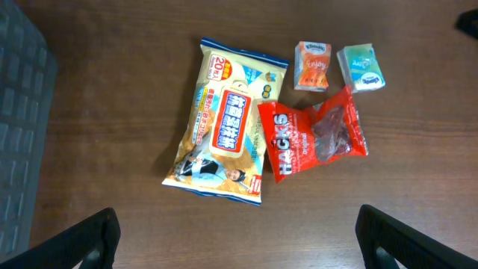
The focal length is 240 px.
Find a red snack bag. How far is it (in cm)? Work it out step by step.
Location: (314, 134)
Endpoints: (267, 143), (358, 118)
Span in pixels = √((358 - 267)² + (143 - 118)²) = 94 px
True span ≈ 12.6 cm
Distance from the camera = focal length · true span / span in pixels = 240 · 12.6 / 94 = 32.2 cm
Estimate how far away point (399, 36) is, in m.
0.440
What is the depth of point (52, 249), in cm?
6.3
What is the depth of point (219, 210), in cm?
35.1
